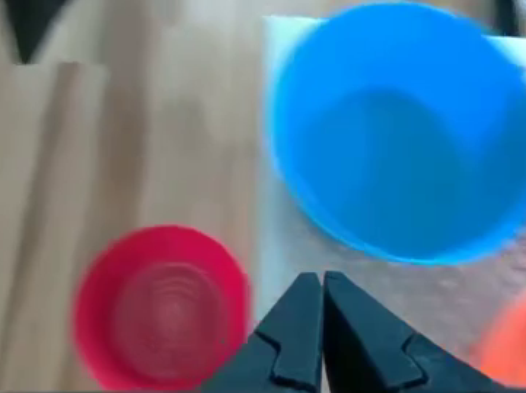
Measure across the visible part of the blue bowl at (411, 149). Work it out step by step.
Real span ≈ 11.7 cm
Opposite edges: (307, 35), (511, 239)
Apparent span = √((511 - 307)² + (239 - 35)²) = 288 px
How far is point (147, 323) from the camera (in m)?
0.343
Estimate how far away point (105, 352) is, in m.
0.323
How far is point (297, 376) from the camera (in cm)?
6.1
